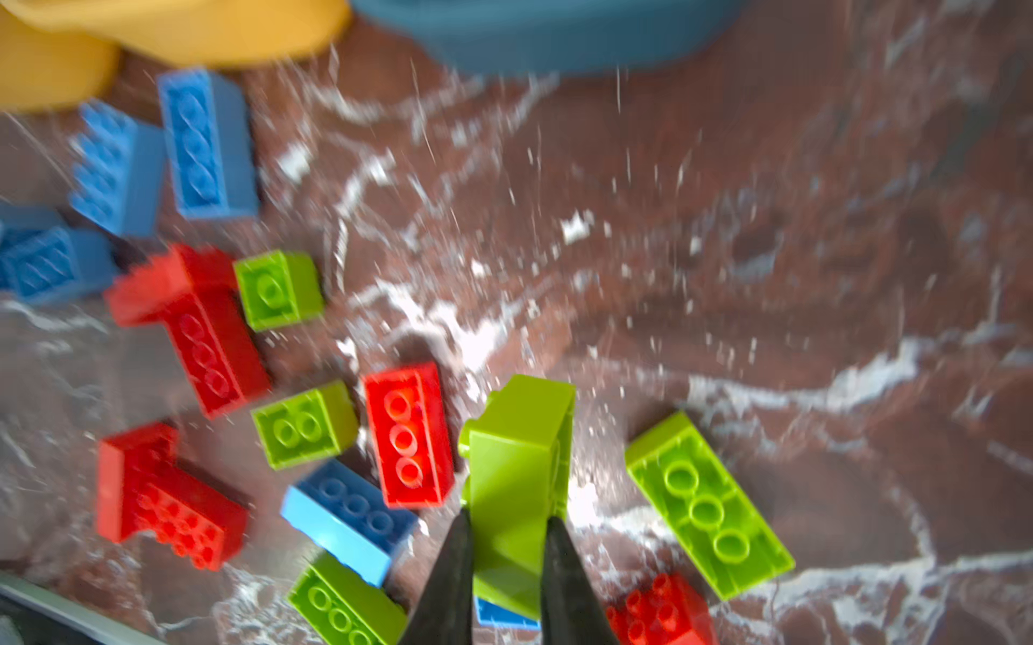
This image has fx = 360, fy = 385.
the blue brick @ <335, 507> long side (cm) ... 6
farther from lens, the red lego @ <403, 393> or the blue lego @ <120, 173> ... blue lego
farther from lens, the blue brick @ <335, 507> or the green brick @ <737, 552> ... blue brick
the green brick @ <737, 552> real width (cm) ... 3
